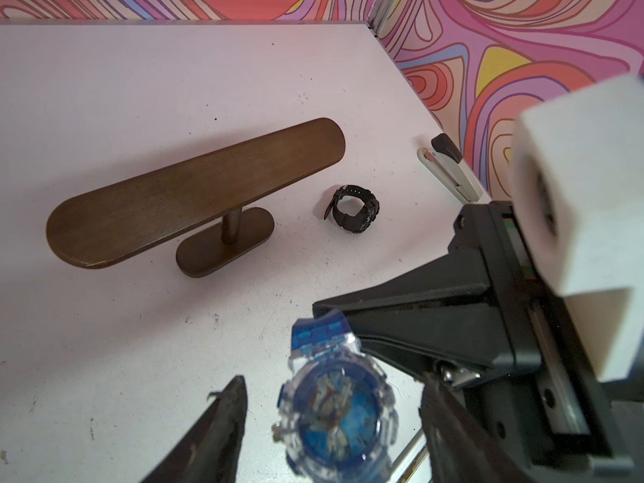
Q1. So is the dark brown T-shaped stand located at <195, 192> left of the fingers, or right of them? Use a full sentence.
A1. Relative to the gripper, the dark brown T-shaped stand located at <195, 192> is on the left.

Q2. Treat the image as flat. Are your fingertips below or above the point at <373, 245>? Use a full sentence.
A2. In the image, the fingertips are below the point at <373, 245>.

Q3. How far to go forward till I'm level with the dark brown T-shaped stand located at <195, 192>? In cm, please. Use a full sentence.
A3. The dark brown T-shaped stand located at <195, 192> lies ahead of the gripper tips, along the gripper axis, by 13.5 cm.

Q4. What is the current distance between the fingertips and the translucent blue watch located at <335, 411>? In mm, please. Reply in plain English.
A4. Straight-line range from the fingertips to the translucent blue watch located at <335, 411>: 6 mm.

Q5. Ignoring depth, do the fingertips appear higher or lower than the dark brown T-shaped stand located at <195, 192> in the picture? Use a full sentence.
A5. The fingertips are lower in the picture.

